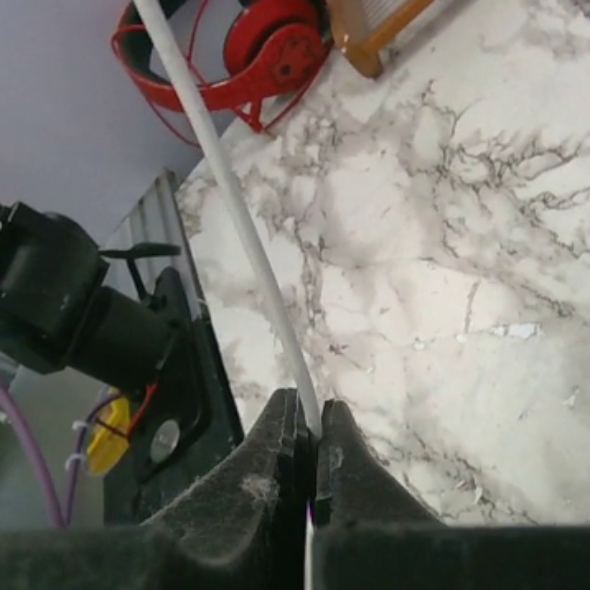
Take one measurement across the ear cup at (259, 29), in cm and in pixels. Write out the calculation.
Real span ≈ 7.5 cm
Opposite edges: (225, 49), (307, 2)
Apparent span = √((307 − 225)² + (49 − 2)²) = 95 px
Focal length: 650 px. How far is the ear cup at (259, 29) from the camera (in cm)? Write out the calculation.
Distance = focal length × real span ÷ apparent span = 650 × 7.5 ÷ 95 = 51.3 cm
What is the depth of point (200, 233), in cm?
55.4
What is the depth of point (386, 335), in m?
0.33
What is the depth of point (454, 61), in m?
0.40
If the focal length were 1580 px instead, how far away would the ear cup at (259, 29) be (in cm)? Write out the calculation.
Distance = focal length × real span ÷ apparent span = 1580 × 7.5 ÷ 95 = 124.7 cm
